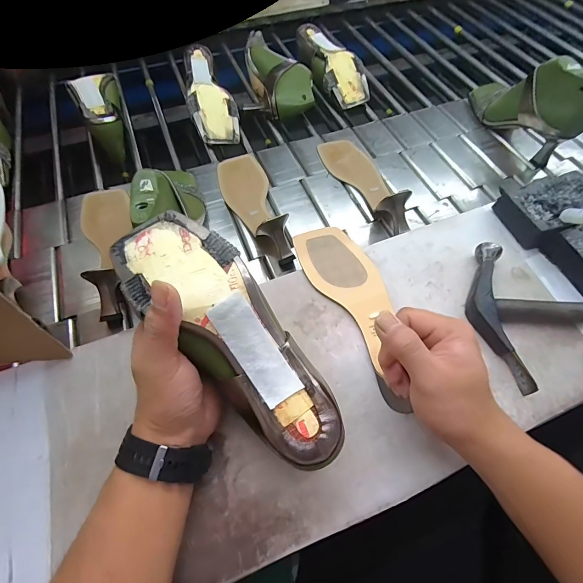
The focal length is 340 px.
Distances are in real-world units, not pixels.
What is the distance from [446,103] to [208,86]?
1.548 ft

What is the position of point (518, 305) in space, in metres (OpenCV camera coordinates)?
(0.246, 0.016, 0.374)

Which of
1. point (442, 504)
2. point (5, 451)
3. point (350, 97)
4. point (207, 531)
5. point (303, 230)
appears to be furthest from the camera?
point (350, 97)

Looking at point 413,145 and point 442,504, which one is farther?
point 413,145

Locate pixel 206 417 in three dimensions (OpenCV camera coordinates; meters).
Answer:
(-0.068, 0.101, 0.276)

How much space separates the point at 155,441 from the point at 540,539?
293 millimetres

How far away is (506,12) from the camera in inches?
37.15

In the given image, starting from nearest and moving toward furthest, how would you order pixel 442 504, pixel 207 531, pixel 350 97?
1. pixel 207 531
2. pixel 442 504
3. pixel 350 97

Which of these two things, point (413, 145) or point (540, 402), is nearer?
point (540, 402)

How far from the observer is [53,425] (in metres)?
0.32

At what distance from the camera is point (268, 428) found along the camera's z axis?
0.814 feet

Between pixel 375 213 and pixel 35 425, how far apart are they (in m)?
0.49

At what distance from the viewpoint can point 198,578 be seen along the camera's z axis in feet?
0.87

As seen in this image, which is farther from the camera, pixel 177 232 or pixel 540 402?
pixel 540 402

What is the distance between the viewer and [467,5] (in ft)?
3.19

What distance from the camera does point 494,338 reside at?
14.16 inches

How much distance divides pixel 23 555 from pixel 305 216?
47.9cm

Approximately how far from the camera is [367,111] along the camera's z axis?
685mm

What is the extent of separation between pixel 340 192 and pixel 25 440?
1.658 ft

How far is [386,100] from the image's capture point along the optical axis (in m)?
0.70

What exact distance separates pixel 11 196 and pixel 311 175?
479 mm

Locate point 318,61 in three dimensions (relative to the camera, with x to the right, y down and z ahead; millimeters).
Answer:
(56, -478, 715)

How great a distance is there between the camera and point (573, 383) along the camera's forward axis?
13.69 inches
